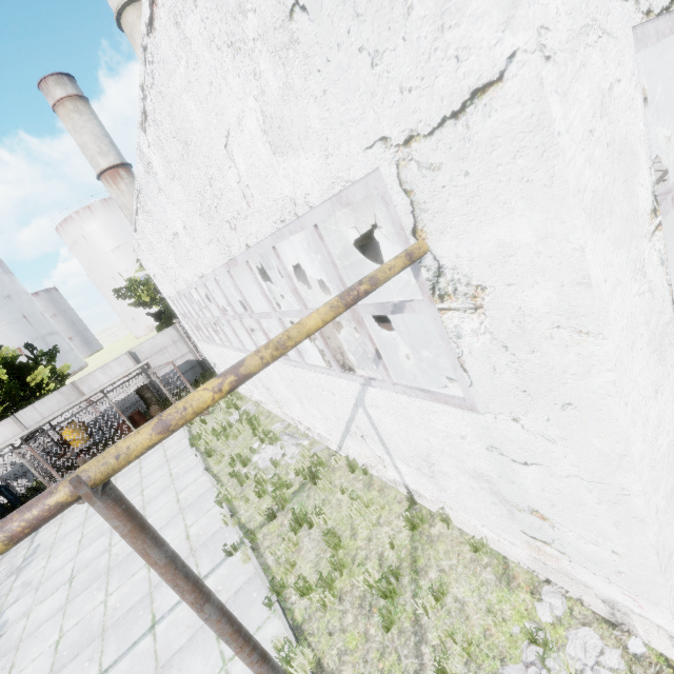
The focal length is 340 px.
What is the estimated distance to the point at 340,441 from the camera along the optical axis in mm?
7691

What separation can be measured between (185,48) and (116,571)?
10.8 metres

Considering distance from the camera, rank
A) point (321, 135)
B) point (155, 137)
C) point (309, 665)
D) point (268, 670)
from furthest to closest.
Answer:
point (155, 137) → point (309, 665) → point (321, 135) → point (268, 670)

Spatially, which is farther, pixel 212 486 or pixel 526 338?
pixel 212 486

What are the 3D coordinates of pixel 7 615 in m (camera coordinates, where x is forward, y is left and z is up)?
(8.77, 8.56, -7.25)

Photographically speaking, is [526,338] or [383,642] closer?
[526,338]

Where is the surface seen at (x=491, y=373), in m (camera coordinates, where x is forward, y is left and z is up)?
(2.93, -1.34, -0.32)

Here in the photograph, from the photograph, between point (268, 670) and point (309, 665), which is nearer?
point (268, 670)

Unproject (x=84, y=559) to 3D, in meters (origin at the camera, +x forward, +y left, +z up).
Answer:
(9.43, 7.06, -6.23)

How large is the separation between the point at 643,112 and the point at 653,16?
0.67m

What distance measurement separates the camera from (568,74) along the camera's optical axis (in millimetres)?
1715

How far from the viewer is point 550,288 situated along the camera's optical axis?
2.13 meters

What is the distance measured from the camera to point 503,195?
203 cm

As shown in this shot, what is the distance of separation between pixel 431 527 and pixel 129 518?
5180 mm

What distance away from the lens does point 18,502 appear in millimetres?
15383

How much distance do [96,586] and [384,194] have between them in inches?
434

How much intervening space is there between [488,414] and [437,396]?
639 mm

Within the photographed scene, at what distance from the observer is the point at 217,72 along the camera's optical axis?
3465 mm

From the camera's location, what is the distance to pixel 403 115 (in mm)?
2221

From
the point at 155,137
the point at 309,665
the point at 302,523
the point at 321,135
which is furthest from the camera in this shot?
the point at 302,523

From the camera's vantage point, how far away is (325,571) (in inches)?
226

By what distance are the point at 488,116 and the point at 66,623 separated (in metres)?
11.7

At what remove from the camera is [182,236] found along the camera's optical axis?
26.4 ft
